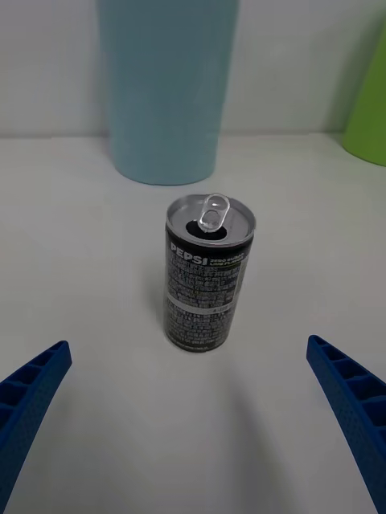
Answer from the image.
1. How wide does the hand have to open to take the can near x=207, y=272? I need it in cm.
4.8
